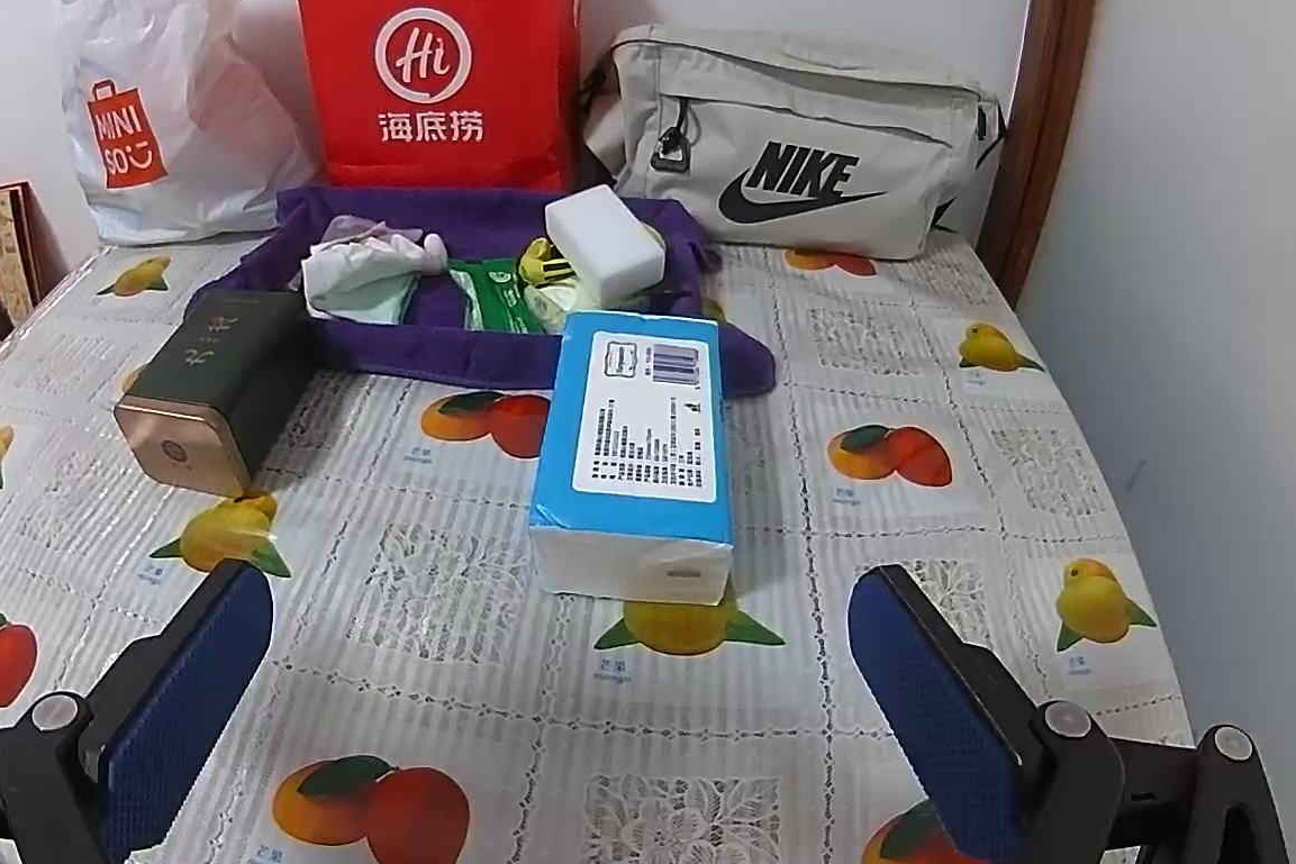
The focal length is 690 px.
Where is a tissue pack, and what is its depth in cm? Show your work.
Position in the image: (639, 437)
Edges: (540, 451), (727, 464)
Size in pixels = sqrt((727 - 540)**2 + (464 - 451)**2) = 187 px
Actual size ~ 8.7 cm
Depth = focal length * actual size / size in pixels = 690 * 8.7 / 187 = 32.1 cm
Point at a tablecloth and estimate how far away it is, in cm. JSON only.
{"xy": [660, 818], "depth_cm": 23.2}
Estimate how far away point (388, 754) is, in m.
0.256
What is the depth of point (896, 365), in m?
0.458
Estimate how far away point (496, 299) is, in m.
0.496
